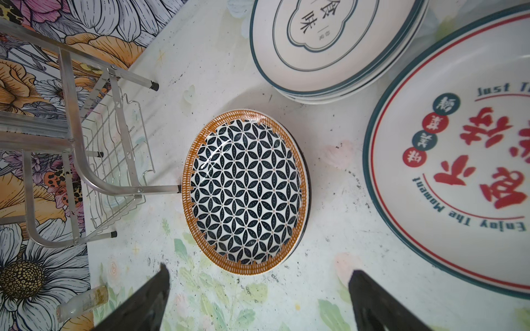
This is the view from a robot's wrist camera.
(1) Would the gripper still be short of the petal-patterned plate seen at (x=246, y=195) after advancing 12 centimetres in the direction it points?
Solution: Yes
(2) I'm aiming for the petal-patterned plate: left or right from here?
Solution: left
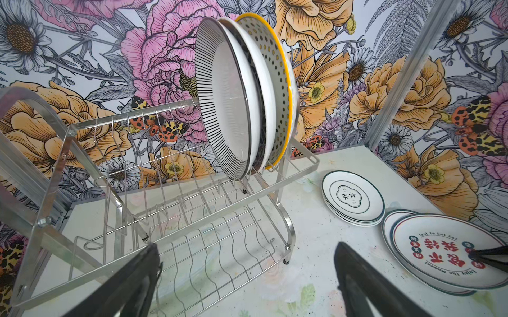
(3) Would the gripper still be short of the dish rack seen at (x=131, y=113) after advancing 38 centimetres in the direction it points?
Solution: No
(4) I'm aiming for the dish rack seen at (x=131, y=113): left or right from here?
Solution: left
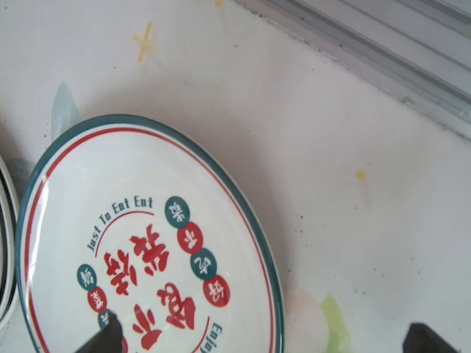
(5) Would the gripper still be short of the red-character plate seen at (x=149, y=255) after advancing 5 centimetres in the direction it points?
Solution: Yes
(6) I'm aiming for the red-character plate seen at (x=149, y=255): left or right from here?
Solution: left
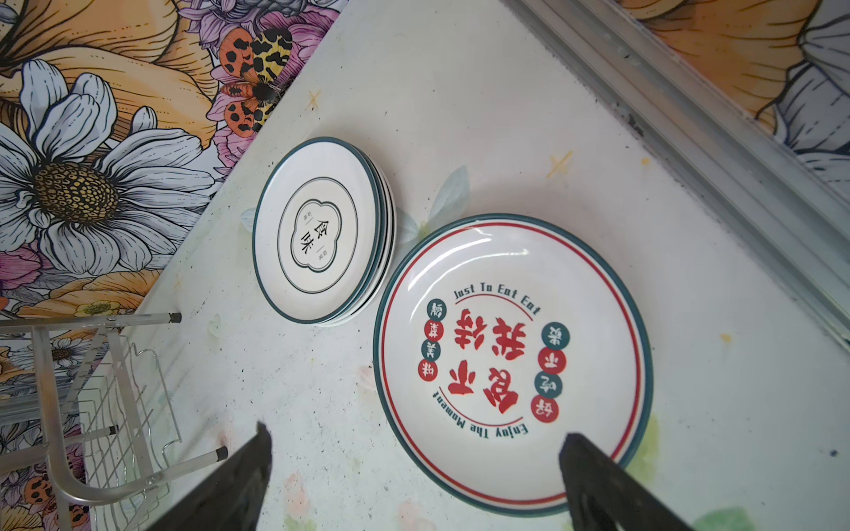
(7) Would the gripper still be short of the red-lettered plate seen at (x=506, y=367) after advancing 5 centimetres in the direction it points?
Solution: Yes
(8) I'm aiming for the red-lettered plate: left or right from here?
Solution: right
